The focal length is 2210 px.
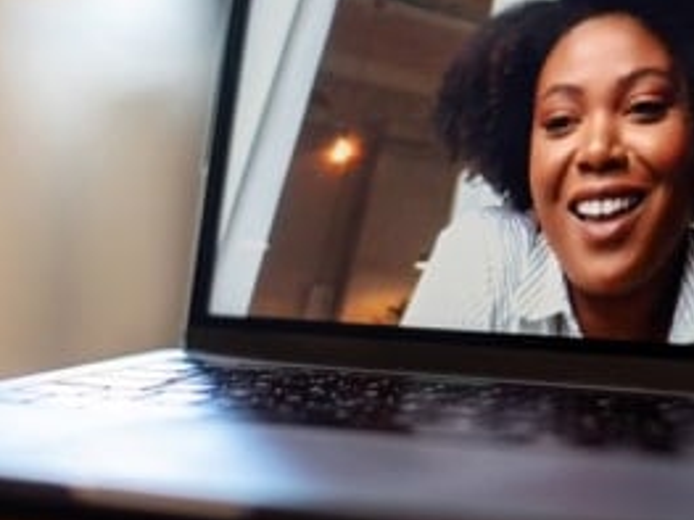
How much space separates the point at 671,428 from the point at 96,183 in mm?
1939

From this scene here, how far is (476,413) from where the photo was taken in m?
0.61

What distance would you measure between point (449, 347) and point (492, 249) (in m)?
0.03

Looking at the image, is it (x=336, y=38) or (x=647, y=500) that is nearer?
(x=647, y=500)

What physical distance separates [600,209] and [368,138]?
0.32 ft

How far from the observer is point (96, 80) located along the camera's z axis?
8.11 ft

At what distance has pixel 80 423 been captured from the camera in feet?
1.99

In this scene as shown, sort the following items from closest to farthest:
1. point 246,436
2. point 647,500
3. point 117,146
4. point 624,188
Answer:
point 647,500
point 246,436
point 624,188
point 117,146

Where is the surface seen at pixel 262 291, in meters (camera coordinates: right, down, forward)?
(-0.03, 0.01, 0.77)

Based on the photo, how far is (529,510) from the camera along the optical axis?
1.54 feet

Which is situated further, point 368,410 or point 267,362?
point 267,362

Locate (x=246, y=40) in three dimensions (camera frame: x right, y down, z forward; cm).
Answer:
(-4, -8, 79)

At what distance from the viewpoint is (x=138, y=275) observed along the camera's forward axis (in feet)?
8.21

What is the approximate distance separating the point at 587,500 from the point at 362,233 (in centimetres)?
28

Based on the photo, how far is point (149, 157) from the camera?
2.49 meters

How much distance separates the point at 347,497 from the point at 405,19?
30 centimetres

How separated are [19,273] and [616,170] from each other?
5.91 ft

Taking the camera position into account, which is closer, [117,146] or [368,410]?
[368,410]

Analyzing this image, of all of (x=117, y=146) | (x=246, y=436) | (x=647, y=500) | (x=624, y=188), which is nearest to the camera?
(x=647, y=500)

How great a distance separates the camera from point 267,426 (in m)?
0.59

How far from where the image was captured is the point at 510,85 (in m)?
0.73

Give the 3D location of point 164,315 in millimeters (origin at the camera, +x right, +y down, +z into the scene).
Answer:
(-200, 61, 2502)

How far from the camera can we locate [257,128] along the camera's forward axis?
79 cm
